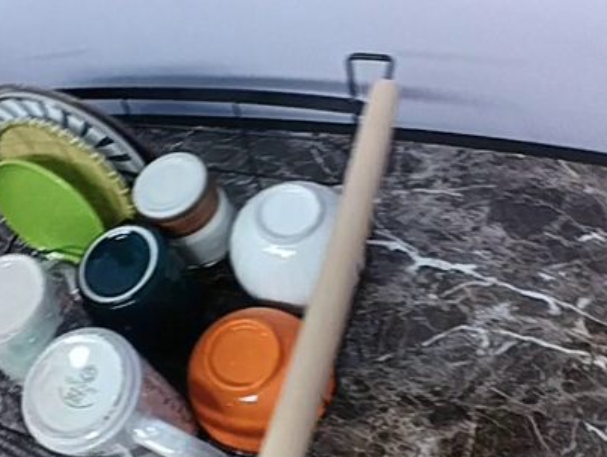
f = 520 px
Q1. depth check: the spot at 583,178 vs the spot at 181,183, which is farther
Return JSON.
A1. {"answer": "spot at 583,178"}

Q2. What is the true 3D distance from the spot at 390,445 to the spot at 181,183? Use centimeters. No need to be exact. Return JSON.
A2. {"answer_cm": 27}

Q3. Which is further into the scene, the spot at 414,278 or the spot at 390,445? Return JSON.
A3. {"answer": "spot at 414,278"}

Q4. How far does the camera sit from the spot at 517,163? Use centimeters. No need to be exact. Return JSON.
A4. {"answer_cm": 51}

Q5. does the spot at 179,391 sit further than 95 centimeters away from the lens
Return JSON.
A5. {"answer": false}

Q6. Are the camera and the spot at 402,456 separated by more than 60 centimeters? Return JSON.
A6. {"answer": false}

Q7. How distant is the spot at 414,278 from the spot at 402,456? Use centimeters. No need to be exact. Return JSON.
A7. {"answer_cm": 16}

